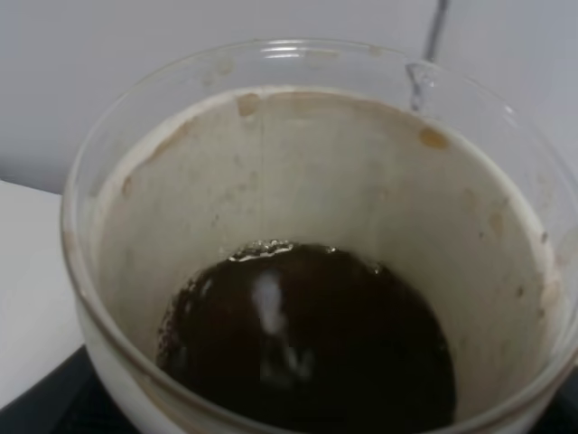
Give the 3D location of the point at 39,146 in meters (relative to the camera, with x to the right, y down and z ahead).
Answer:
(-0.225, -0.067, 0.500)

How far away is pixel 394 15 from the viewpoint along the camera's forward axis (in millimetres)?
352

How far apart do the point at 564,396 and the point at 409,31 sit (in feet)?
0.996

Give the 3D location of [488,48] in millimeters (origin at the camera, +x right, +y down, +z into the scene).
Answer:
(127, -108, 347)

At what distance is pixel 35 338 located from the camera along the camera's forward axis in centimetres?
37.7

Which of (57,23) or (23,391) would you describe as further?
(57,23)

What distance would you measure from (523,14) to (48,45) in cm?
33.8

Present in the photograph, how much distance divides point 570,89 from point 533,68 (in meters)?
0.027

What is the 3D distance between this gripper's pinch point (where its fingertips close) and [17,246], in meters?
0.392

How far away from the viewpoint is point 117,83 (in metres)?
0.430

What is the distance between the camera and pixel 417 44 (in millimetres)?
357

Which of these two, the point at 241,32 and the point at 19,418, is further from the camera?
the point at 241,32

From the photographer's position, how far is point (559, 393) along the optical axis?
0.094m

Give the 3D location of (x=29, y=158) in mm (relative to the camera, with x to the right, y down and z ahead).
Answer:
(-240, -57, 513)

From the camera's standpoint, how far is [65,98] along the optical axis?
45.3cm

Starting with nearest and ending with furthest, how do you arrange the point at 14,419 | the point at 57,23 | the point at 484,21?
the point at 14,419 < the point at 484,21 < the point at 57,23

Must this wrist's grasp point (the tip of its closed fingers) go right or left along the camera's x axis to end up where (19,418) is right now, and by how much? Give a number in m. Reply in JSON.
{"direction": "left", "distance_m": 0.043}

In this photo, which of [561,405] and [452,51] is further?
[452,51]

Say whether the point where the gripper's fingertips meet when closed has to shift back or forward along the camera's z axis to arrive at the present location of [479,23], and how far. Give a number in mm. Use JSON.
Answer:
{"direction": "forward", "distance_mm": 222}

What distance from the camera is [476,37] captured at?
1.134 feet

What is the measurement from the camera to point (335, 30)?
0.366m

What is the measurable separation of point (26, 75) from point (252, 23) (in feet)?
0.660

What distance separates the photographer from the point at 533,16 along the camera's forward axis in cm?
33.2

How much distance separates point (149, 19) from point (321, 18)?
4.93 inches

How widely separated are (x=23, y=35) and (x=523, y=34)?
14.12 inches

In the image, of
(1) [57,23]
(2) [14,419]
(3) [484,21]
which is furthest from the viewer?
(1) [57,23]

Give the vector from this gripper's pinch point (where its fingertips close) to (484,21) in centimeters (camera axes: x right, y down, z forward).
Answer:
(11.8, -15.4, 22.0)
